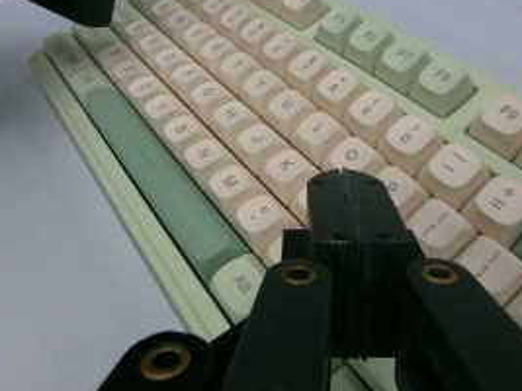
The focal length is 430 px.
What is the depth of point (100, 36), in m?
0.228
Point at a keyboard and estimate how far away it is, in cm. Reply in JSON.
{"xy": [245, 86], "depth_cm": 18.1}
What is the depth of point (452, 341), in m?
0.054
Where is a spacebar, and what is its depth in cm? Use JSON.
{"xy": [202, 233], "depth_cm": 14.4}
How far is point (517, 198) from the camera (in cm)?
12.5
